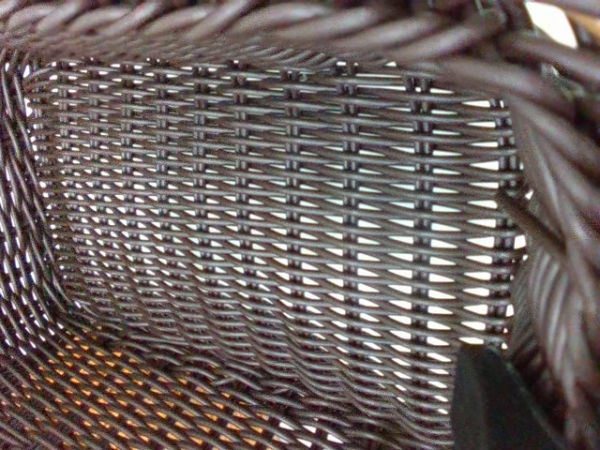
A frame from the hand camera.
[request] Judging by depth only, is the surface at (370, 252) nearer to the viewer than the surface at (173, 219)? Reply YES or NO.
[reply] YES
[request] Which would the camera see as farther away: the surface at (395, 259) or the surface at (240, 266)?
[reply] the surface at (240, 266)
[request] distance from camera to the surface at (146, 196)? Round it. Spell it out.
[reply] twenty-six centimetres
[request] Tell which is farther away: the surface at (153, 284) or the black basket at (281, 216).
[reply] the surface at (153, 284)
[request] Find the distance between the surface at (282, 291) and the camera. Round it. Spell it out.
[reply] twenty-three centimetres
[request] how far is the black basket at (281, 216) from the surface at (173, 219) in real life
Round it. Spell it out.
[reply] six centimetres
